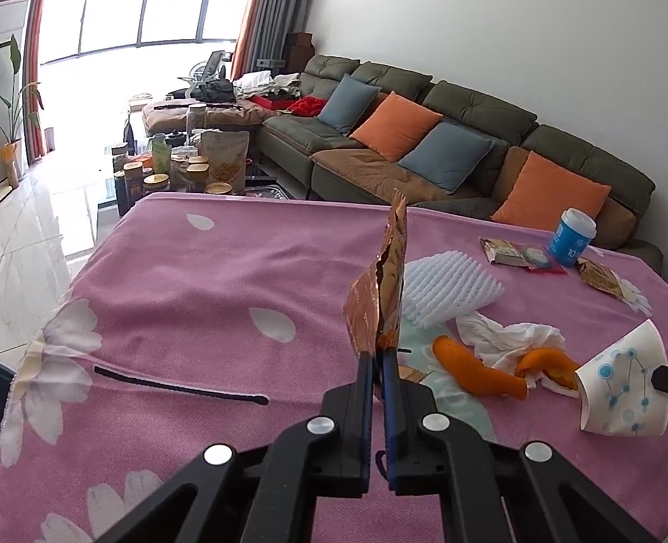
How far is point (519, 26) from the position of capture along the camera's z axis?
1213mm

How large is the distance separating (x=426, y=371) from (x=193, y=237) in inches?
8.95

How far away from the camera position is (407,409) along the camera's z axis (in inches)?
3.31

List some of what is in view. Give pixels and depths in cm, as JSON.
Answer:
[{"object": "pink tablecloth", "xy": [199, 270], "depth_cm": 24.7}, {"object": "sofa", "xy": [484, 111], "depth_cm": 141.3}, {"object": "torn brown snack wrapper", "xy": [382, 287], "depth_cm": 12.2}, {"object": "black strap", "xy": [177, 386], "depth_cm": 16.8}]

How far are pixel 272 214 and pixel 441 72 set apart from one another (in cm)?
195.9

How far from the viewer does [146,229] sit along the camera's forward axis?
0.281 metres

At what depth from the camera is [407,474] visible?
0.063 meters

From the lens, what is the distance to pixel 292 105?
219.2 centimetres

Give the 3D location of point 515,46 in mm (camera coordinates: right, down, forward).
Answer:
(934, -1239, 1280)

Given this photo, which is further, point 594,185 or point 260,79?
point 260,79

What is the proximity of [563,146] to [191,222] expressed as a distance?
5.053ft

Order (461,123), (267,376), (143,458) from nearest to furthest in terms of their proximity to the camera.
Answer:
(143,458) → (267,376) → (461,123)

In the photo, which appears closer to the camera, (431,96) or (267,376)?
(267,376)

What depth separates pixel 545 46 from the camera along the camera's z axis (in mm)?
1145

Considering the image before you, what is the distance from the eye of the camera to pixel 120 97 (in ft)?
10.258

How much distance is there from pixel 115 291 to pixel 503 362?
295 millimetres

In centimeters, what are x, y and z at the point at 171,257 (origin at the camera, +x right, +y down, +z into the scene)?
(-13.8, -1.2, 25.6)

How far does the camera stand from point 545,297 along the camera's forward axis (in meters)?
0.304
